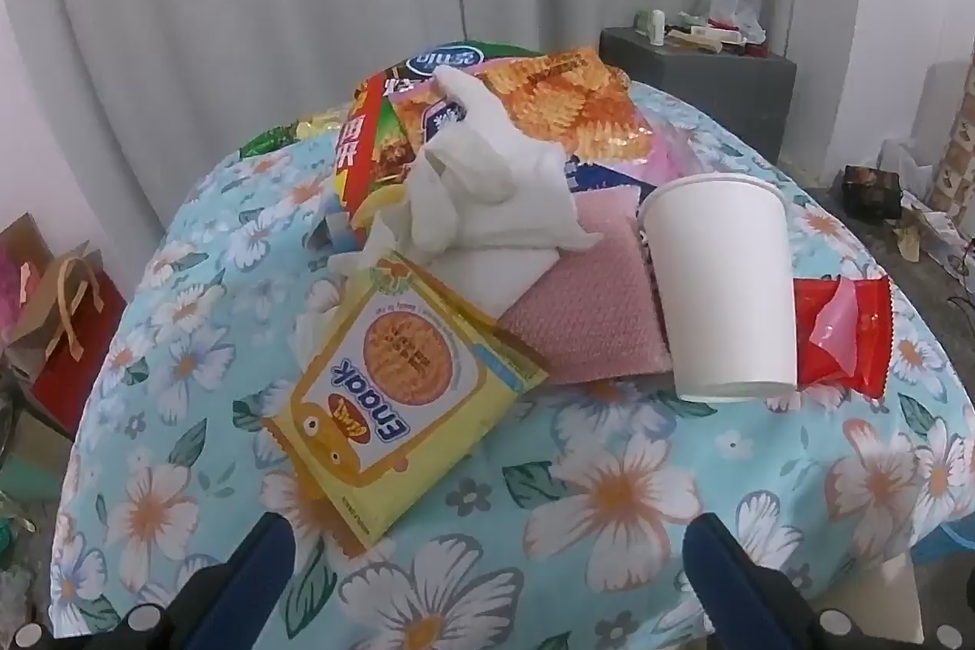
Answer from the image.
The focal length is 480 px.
In a mirror-image copy of the picture, is the red wrapper farther left than the yellow snack packet at x=389, y=403?
yes
If this photo were turned upside down, would the white paper cup show up to the right or left of the yellow snack packet at x=389, y=403?
left
